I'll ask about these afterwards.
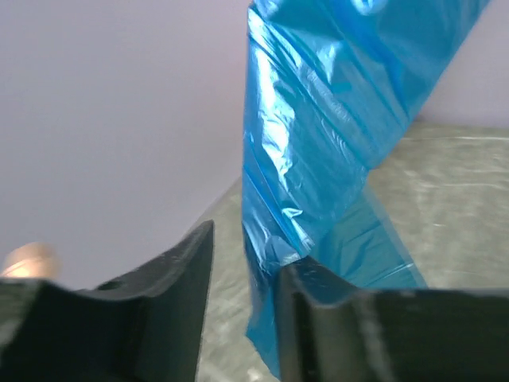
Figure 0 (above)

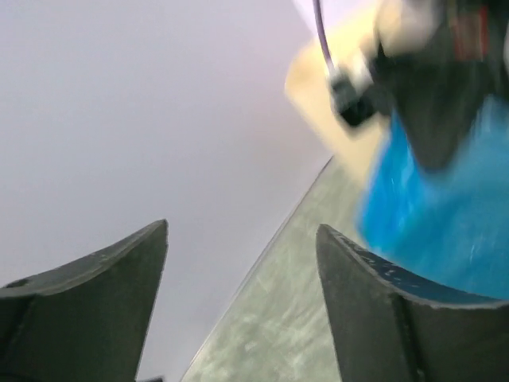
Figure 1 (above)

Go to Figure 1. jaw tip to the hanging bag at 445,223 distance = 0.120 m
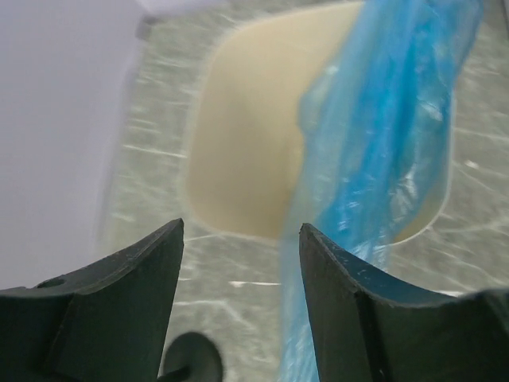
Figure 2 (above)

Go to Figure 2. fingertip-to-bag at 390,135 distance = 0.127 m
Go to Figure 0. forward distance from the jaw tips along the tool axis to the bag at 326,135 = 0.008 m
